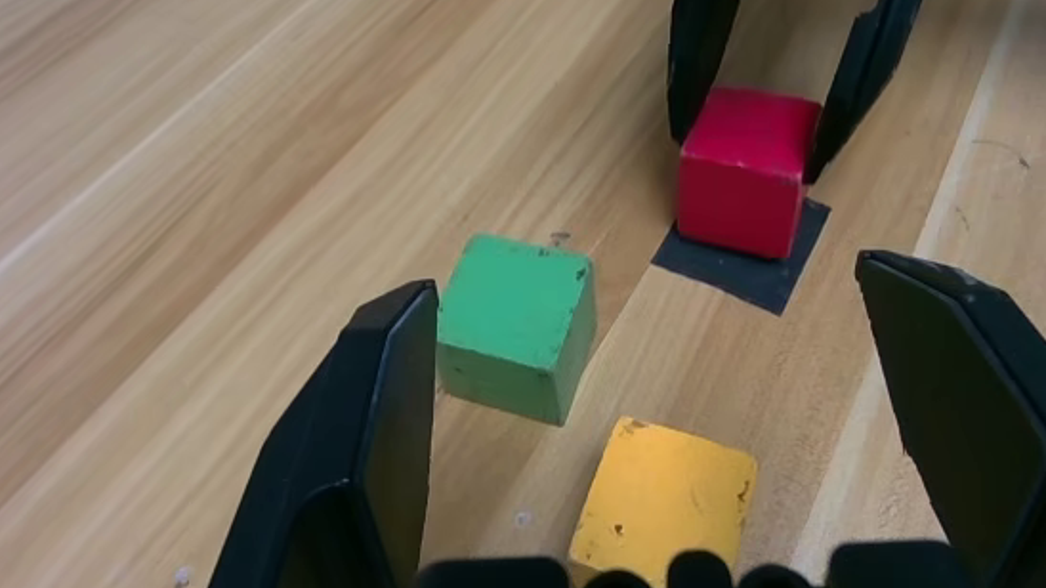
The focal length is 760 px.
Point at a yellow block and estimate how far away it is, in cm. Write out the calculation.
Pixel: (665, 497)
Edge pixels: (586, 494), (739, 547)
Size in pixels = sqrt((739 - 586)^2 + (547 - 494)^2) = 162 px
Real size: about 3.9 cm
Distance = focal length * real size / size in pixels = 760 * 3.9 / 162 = 18.3 cm
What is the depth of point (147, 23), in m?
0.383
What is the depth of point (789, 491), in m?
0.224
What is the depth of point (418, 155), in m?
0.316
